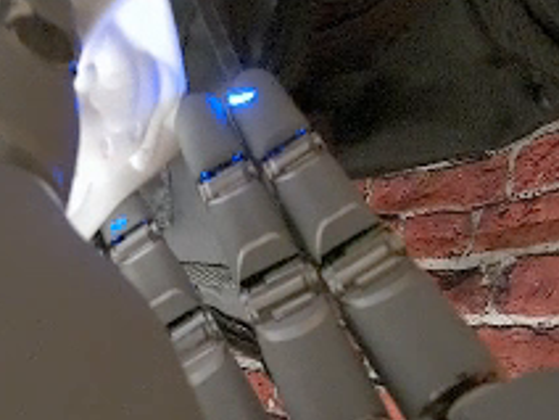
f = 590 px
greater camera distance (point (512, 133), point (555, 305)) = Point (555, 305).
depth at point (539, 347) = 0.660 meters.
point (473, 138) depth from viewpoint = 0.365 meters.
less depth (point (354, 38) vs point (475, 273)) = Point (354, 38).
